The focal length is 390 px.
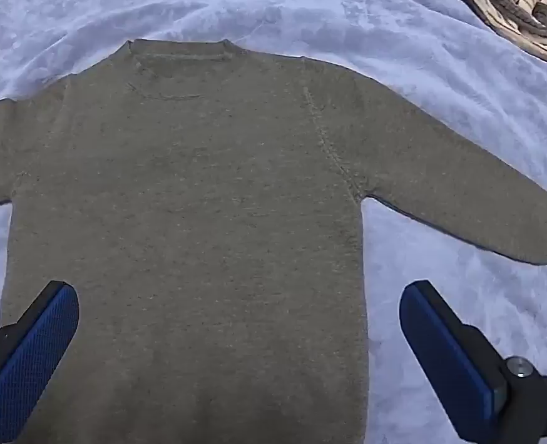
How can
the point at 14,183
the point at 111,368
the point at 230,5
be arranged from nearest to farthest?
1. the point at 111,368
2. the point at 14,183
3. the point at 230,5

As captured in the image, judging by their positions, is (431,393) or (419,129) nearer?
(431,393)

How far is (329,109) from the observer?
0.448 metres

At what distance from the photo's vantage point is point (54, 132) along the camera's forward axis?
16.44 inches

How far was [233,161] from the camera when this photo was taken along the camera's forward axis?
42.6cm

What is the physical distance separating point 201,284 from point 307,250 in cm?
11.4

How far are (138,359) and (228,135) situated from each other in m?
0.266

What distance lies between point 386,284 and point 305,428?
16.9cm

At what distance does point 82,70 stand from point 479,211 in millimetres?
553

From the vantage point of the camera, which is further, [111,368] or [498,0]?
[498,0]

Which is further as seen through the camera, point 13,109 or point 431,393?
point 13,109

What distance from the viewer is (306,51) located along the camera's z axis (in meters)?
0.480

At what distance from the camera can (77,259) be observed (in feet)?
1.244

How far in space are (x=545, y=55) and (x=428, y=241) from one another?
0.418 metres

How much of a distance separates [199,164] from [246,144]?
0.058 m

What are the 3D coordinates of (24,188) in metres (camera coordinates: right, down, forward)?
(-0.298, -0.033, 0.394)

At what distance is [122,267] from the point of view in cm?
38.2

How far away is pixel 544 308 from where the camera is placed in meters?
0.394

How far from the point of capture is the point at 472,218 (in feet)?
1.387

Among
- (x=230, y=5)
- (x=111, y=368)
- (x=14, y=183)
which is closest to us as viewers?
(x=111, y=368)

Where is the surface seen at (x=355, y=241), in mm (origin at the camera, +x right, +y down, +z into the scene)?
(87, 22, 404)

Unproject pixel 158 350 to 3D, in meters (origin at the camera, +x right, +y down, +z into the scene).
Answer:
(-0.111, 0.130, 0.357)

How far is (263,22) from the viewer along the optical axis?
476 mm
